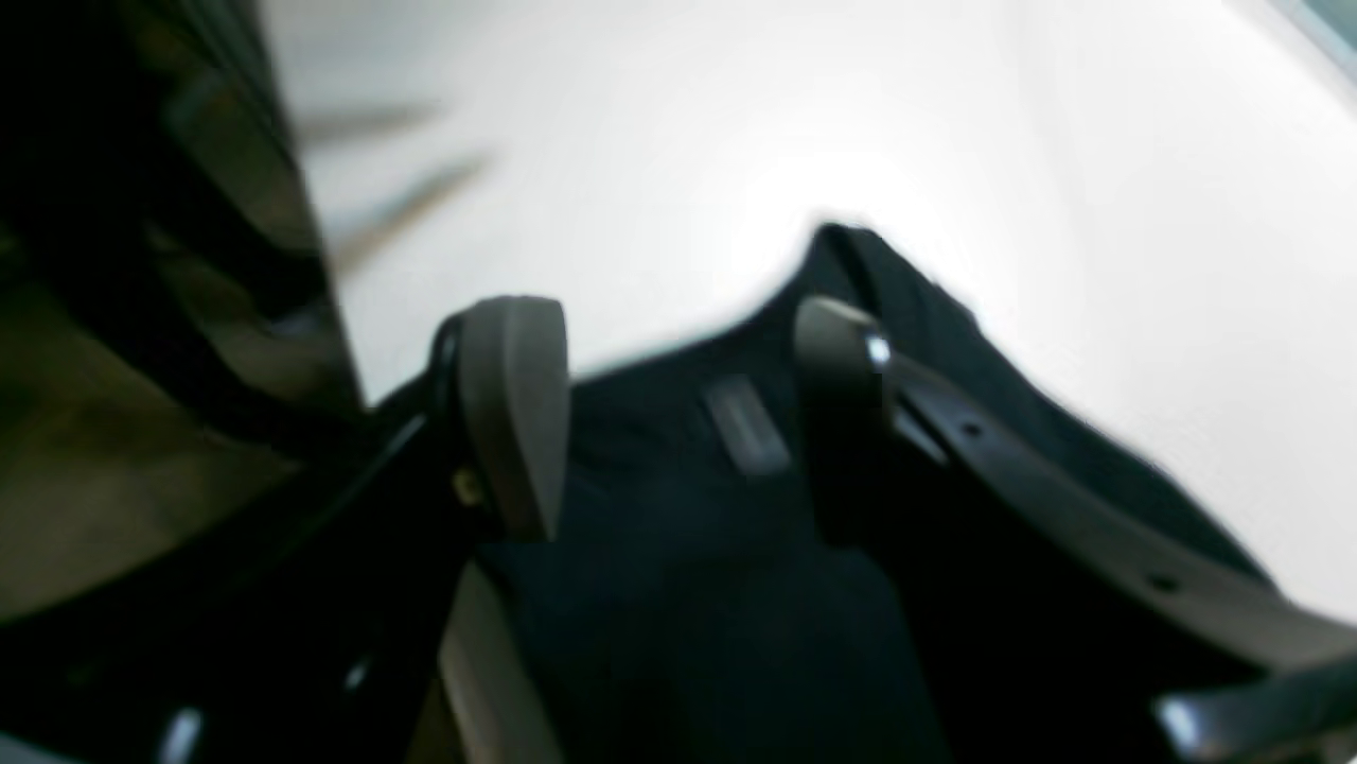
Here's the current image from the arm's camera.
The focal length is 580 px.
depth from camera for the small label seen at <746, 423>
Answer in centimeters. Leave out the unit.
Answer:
24.3
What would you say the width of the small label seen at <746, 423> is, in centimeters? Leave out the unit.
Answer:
2.2
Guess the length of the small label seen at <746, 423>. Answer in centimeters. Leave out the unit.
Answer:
4.6
